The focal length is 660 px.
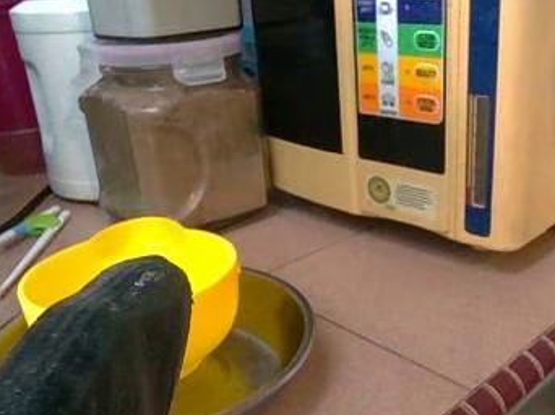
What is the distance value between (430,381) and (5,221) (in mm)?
408

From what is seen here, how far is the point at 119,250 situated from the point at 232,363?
9.8 cm

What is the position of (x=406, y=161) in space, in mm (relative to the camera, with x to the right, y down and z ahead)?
(86, -30, 428)

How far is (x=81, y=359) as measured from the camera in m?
0.07

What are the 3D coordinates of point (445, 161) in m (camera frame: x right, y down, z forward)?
(0.106, -0.029, 0.406)

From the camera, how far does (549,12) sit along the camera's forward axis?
1.193 feet

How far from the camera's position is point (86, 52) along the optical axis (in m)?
0.50

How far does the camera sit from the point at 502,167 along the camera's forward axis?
0.38 metres

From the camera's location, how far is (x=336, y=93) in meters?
0.46

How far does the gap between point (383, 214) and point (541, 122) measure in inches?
4.91

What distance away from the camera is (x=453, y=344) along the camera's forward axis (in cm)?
35.3

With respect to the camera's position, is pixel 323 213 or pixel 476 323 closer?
pixel 476 323

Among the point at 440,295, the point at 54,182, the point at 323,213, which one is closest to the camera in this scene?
the point at 440,295

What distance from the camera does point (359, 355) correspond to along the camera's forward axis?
0.35m

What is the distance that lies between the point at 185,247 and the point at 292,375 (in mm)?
117

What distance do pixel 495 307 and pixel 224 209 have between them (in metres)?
0.22

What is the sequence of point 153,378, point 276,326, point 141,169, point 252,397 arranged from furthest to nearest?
point 141,169 > point 276,326 > point 252,397 > point 153,378

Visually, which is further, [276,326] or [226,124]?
[226,124]

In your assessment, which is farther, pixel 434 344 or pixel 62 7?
pixel 62 7

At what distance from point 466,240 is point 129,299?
35.5cm

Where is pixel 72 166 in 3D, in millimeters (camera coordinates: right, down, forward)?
(-178, -35, 601)

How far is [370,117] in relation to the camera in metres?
0.44

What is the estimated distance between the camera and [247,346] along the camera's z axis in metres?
0.36
